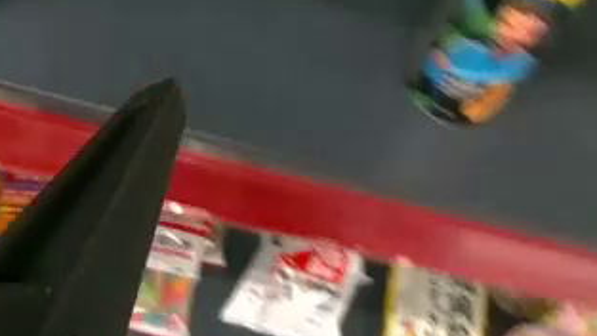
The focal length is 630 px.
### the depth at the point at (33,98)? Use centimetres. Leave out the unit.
35.2

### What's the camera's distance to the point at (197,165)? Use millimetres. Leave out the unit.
346

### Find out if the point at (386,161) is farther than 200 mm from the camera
Yes

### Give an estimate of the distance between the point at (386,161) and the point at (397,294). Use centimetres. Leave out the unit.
44.1

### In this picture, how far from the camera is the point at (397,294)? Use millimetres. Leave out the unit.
768

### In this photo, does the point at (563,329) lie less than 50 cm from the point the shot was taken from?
No

